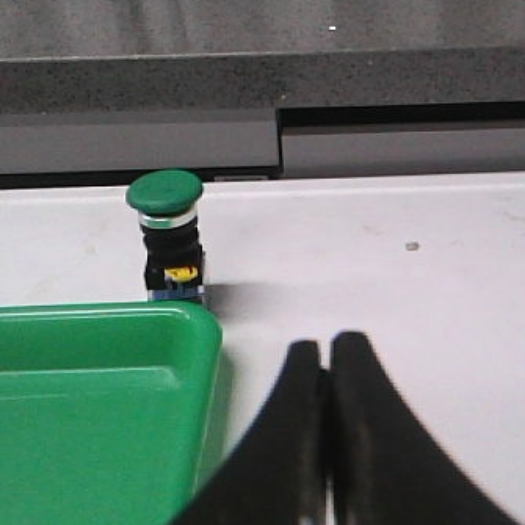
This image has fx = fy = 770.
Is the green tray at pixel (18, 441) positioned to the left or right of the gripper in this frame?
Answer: left
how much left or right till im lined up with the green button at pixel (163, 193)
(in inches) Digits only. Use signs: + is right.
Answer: -3.3
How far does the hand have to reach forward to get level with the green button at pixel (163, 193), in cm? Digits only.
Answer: 26.3
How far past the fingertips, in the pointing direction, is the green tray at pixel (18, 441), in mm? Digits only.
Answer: 187
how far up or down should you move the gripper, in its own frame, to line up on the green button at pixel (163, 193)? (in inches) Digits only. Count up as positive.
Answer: -2.7
